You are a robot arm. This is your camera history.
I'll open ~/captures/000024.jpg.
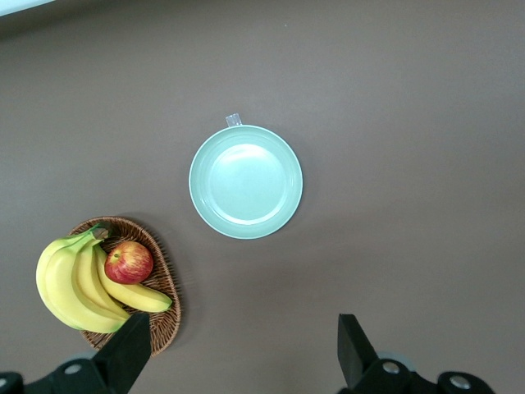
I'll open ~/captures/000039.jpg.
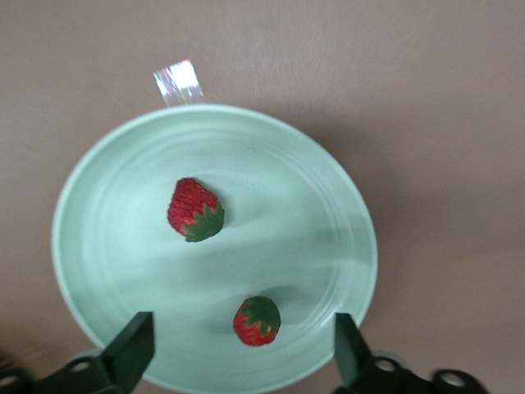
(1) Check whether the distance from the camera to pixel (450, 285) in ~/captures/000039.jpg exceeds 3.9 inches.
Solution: Yes
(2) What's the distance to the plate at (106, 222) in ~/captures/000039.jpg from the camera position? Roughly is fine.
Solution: About 8 inches.
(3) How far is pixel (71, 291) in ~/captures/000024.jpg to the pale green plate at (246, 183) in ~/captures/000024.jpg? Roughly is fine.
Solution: Somewhere around 13 inches.
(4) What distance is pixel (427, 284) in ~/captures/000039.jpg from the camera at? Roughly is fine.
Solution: Somewhere near 9 inches.
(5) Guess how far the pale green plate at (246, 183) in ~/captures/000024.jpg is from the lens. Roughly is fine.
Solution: 22 inches or so.
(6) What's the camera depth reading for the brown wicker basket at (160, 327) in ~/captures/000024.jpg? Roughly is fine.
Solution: About 24 inches.
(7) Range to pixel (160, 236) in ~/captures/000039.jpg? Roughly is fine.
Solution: Roughly 8 inches from the viewpoint.
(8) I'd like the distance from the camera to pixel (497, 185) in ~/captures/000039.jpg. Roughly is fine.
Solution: 8 inches from the camera.
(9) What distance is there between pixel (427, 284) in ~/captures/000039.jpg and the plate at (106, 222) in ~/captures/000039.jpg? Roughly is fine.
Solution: 9 inches or so.
